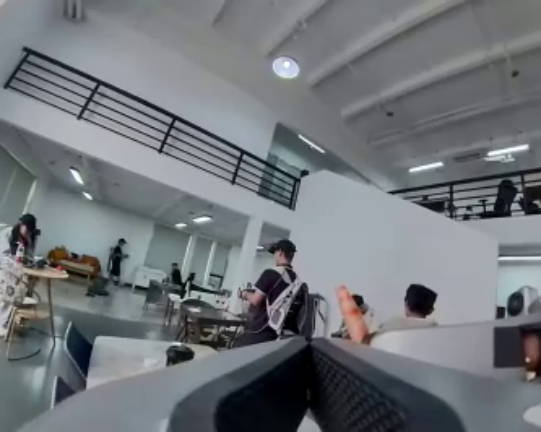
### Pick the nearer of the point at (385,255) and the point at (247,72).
point at (385,255)

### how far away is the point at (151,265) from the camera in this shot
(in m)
6.97

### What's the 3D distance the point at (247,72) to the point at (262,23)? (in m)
1.12

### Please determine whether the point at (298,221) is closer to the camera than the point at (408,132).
yes

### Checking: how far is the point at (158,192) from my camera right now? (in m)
5.03

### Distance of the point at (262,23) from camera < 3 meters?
no

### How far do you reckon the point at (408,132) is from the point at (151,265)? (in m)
8.26

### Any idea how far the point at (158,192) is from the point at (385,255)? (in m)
4.50

